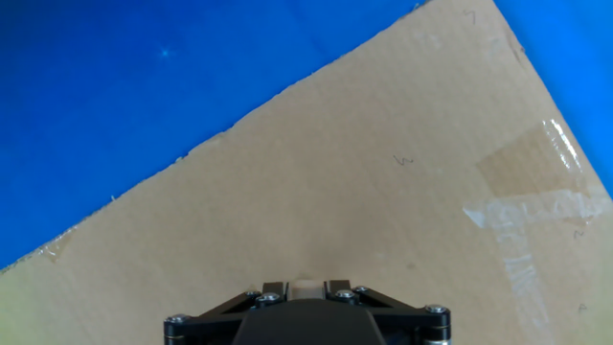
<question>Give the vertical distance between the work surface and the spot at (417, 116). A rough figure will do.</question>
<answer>0 inches</answer>
